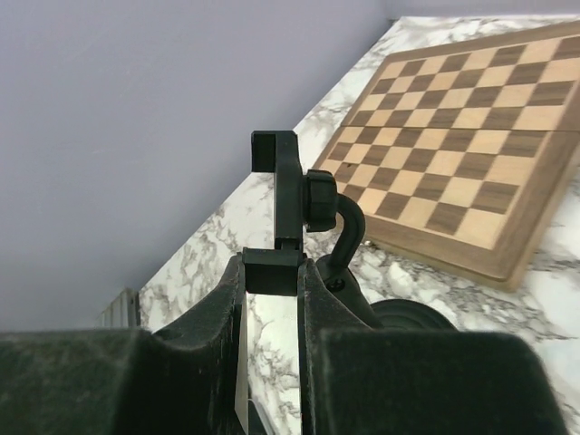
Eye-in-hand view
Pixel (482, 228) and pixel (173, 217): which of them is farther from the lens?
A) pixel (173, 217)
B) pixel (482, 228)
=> A)
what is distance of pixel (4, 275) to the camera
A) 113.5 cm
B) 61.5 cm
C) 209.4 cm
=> B)
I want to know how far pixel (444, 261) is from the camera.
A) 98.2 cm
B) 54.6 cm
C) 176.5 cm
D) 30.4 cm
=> D)
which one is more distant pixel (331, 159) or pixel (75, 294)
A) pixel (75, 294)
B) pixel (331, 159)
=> A)
